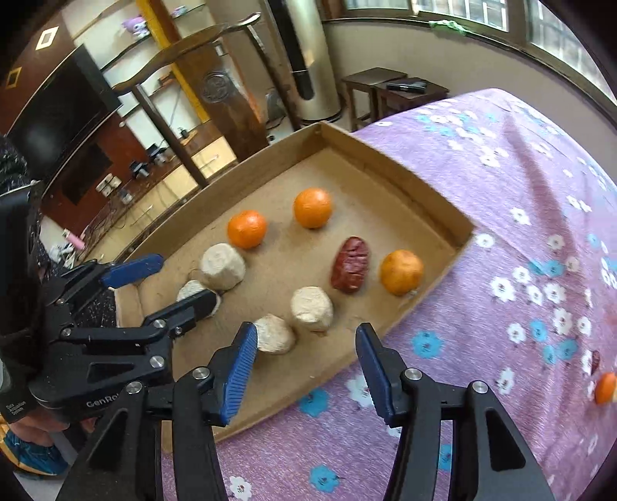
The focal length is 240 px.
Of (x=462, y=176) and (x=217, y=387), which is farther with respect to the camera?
(x=462, y=176)

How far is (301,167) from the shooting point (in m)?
0.259

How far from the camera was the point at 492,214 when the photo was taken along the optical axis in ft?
0.615

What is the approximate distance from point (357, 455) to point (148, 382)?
14.6 centimetres

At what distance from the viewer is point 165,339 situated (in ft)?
0.339

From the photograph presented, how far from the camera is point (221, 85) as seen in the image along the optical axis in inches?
19.29

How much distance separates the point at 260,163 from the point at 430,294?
21.3 cm

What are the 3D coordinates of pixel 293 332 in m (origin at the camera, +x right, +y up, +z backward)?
(-0.009, -0.049, -0.169)

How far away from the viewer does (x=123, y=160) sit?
130.0cm

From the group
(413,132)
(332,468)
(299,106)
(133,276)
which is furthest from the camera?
(299,106)

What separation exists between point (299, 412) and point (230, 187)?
0.743 feet

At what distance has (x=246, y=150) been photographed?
0.654m

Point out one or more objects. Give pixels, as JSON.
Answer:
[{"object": "purple flowered cloth", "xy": [521, 174]}]

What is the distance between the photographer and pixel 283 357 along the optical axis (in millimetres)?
174

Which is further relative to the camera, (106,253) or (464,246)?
(106,253)

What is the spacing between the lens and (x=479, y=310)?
154mm

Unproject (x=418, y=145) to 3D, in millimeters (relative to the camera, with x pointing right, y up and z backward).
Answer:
(144, 153, -249)

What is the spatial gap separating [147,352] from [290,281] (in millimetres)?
129
